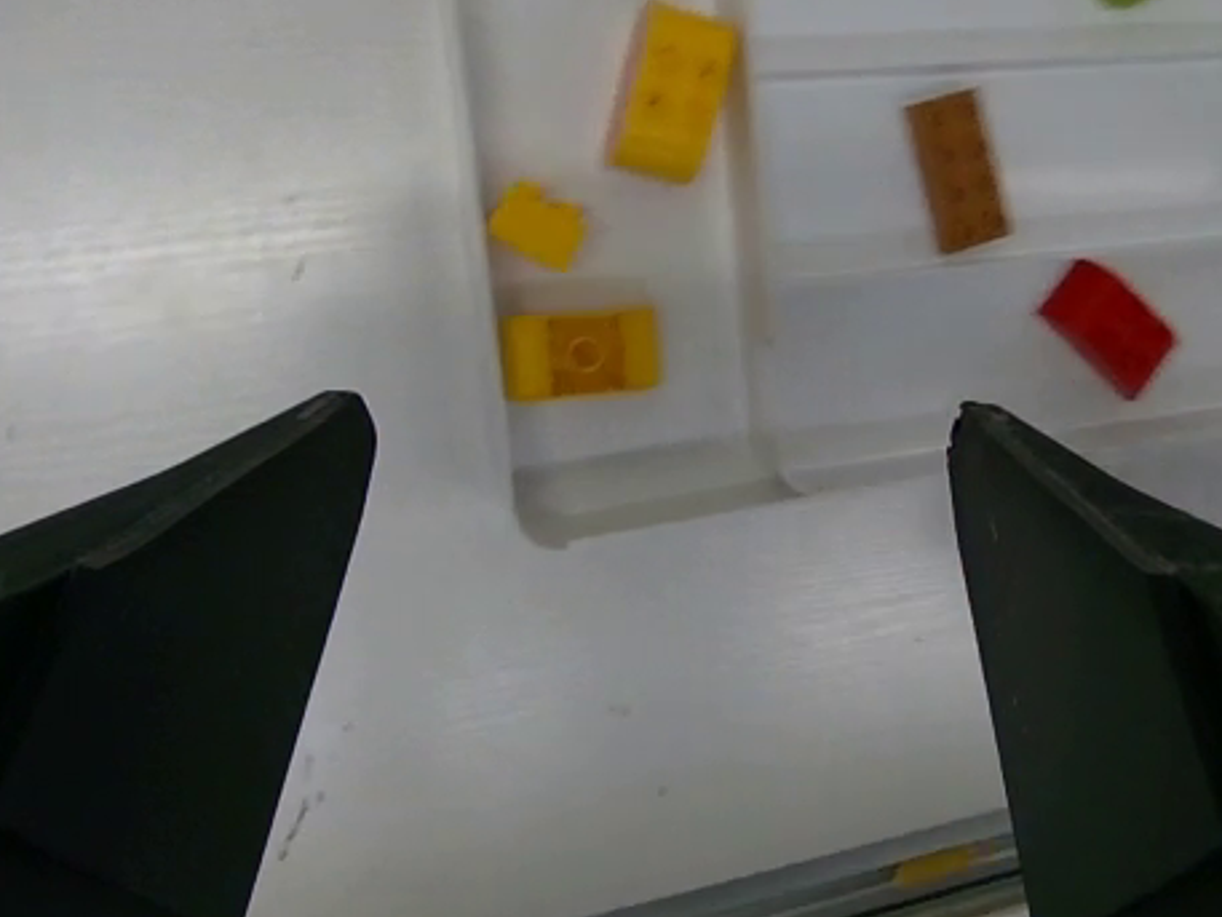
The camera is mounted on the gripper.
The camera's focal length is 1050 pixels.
<question>Would the small red plastic brick located at (1103, 319) appear on the left or right if this photo were shown unmirrored?
A) right
B) left</question>
<answer>A)</answer>
<question>With image x growing to the right, if the target is the small red plastic brick located at (1103, 319) and the gripper is at the yellow lego located at (680, 65), is the error (target x minus gripper x) positive or negative?
A) positive
B) negative</question>
<answer>A)</answer>
<question>Sorting the yellow lego located at (680, 65) and the yellow brick located at (544, 228) by pixel row counted from the top, largest first, which ends up first in the list: the yellow brick located at (544, 228) or the yellow lego located at (680, 65)?
A) the yellow brick
B) the yellow lego</question>
<answer>A)</answer>
